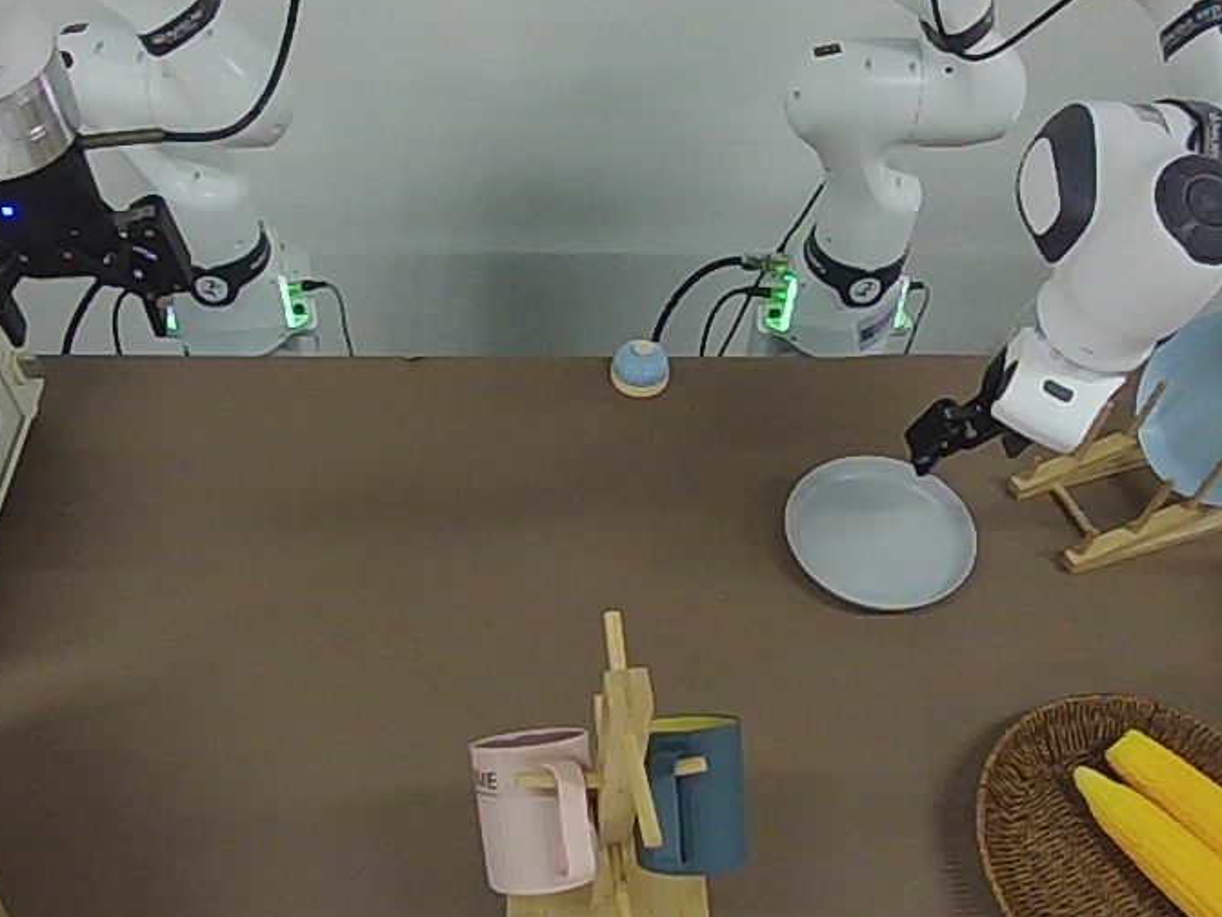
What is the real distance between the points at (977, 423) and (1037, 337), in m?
0.113
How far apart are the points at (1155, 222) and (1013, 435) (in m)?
0.327
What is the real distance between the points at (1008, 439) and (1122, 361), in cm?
22.6
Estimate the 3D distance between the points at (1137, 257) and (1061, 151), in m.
0.103
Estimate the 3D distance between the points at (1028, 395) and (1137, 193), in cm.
15.4
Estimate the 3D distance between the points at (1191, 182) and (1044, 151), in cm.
11.4
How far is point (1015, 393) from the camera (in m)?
0.807
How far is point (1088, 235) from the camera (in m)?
0.750
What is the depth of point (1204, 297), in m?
0.720
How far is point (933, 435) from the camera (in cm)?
92.1
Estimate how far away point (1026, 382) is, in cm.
80.6
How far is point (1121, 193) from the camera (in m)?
0.721
